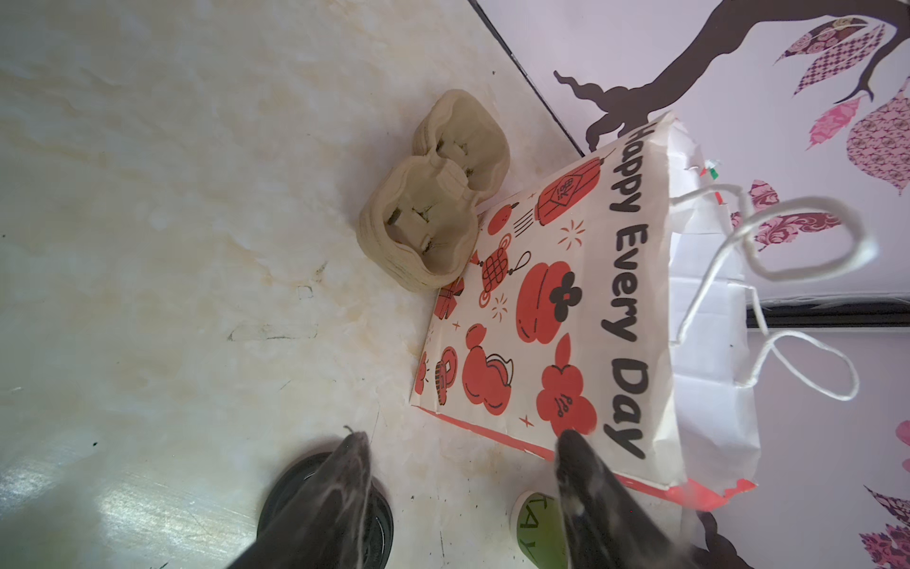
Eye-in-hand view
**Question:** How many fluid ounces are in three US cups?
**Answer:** Three US cups hold 24 US fluid ounces.

**Question:** Not the length, the width: how wide is the empty cup holder at (434,197)? (in centimetres) Leave out the unit.
**Answer:** 9.5

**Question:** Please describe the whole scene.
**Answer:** The camera looks down past two dark gripper fingers at a glossy, cream-coloured surface with a printed bag, a tan two-cup carrier, a round black object and a green-and-cream item on it. Behind them is a pale wall decorated with a brown tree branch and pink patterned leaves.

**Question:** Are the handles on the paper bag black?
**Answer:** No, they're white.

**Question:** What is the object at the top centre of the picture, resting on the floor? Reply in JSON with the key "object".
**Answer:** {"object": "molded pulp cup carrier"}

